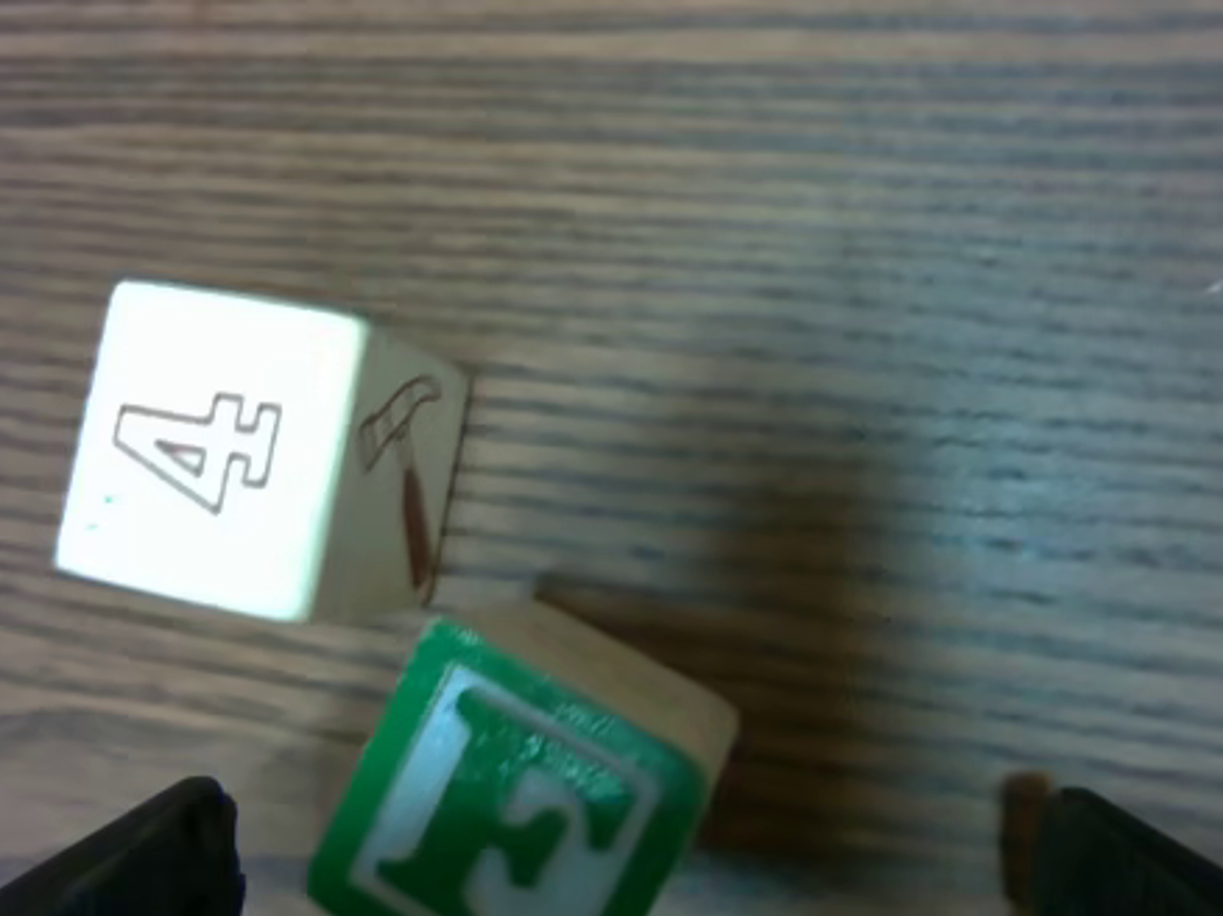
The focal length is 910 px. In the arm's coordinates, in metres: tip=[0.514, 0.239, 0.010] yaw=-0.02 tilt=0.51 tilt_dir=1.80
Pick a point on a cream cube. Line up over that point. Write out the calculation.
Cream cube: at (269, 423)
Going straight down, the gripper lands at: (654, 831)
Gap right in the picture ≈ -0.036 m
Gap up in the picture ≈ 0.041 m
Picture right, in the arm's axes = (cos(yaw), sin(yaw)) = (cos(-0.02), sin(-0.02)) = (1.000, -0.020)
Picture up, in the arm's axes = (-sin(yaw), cos(yaw)) = (0.020, 1.000)
Move = gap right × picture right + gap up × picture up = -0.036 × (1.000, -0.020) + 0.041 × (0.020, 1.000) = (-0.035, 0.042) m
Target = tip + move = (0.514, 0.239) + (-0.035, 0.042) = (0.479, 0.281) m
Distance to move = √((-0.035)² + 0.042²) = 0.055 m
Lined up already (within 0.02 m)? 0.055 ≥ 0.02, so no
